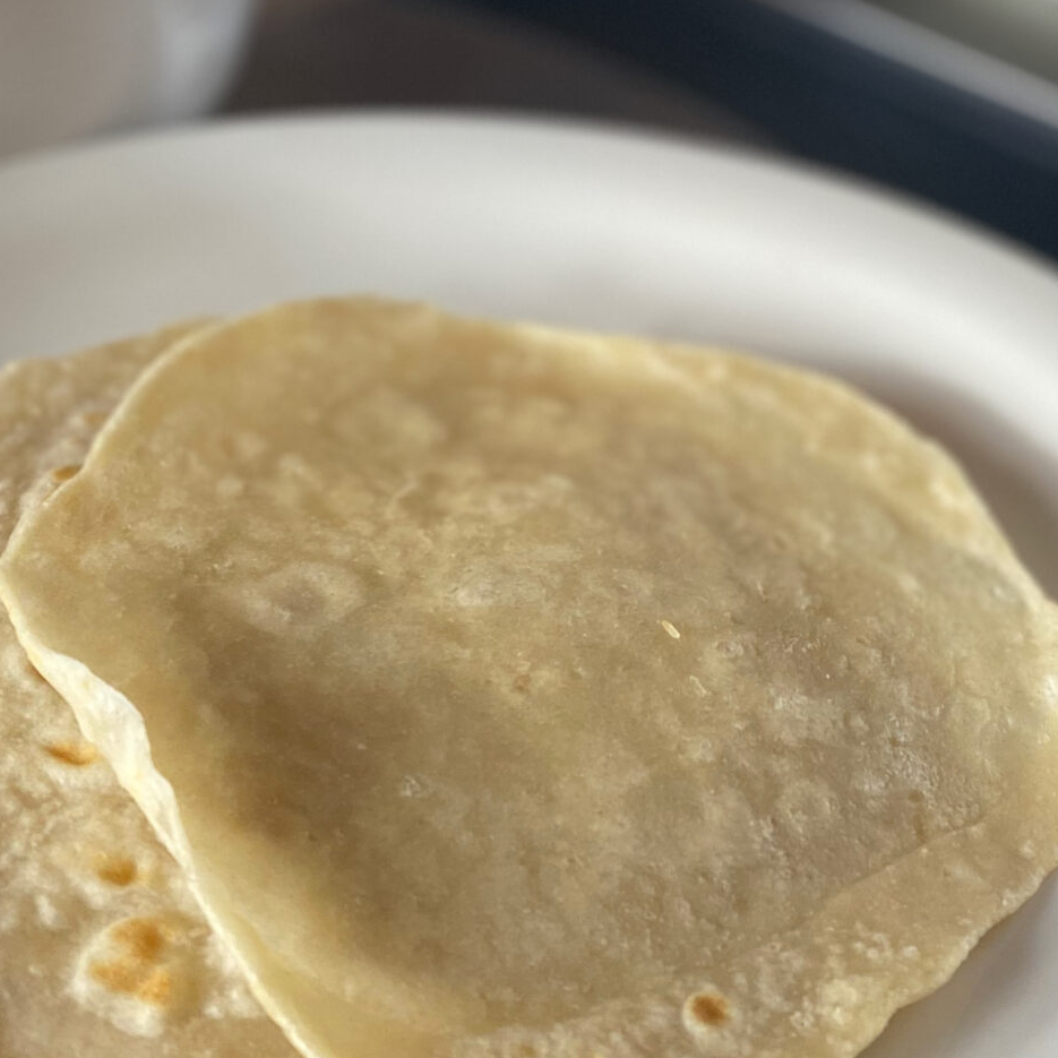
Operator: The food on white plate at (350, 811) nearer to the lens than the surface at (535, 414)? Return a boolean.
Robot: true
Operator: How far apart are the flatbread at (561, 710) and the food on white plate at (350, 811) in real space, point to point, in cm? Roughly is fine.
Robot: My estimate is 3 cm.
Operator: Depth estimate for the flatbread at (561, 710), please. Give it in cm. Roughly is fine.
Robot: 34 cm.
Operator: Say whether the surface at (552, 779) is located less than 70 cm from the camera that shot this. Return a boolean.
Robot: true
